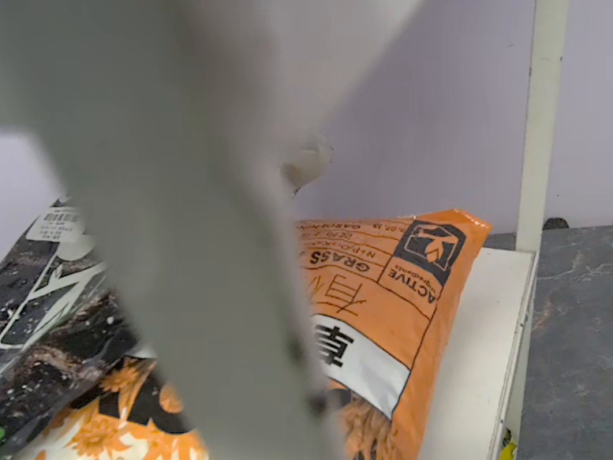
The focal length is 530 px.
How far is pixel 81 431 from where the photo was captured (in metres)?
0.167

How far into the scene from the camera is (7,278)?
27.7cm

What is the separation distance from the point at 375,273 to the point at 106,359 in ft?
0.324

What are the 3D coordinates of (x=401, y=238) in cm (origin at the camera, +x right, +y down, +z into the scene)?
(3.9, 0.4, 21.4)

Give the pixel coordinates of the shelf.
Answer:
(224,243)

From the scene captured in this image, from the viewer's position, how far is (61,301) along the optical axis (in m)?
0.248

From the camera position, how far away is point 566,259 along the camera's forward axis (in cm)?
49.2

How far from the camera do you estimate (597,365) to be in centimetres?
39.2

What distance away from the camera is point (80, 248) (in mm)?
273

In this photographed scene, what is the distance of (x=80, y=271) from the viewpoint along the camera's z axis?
0.853 feet

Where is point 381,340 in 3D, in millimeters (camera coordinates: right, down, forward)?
(25, 34, 170)

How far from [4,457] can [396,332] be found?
12.9 centimetres

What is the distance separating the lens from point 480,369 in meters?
0.209
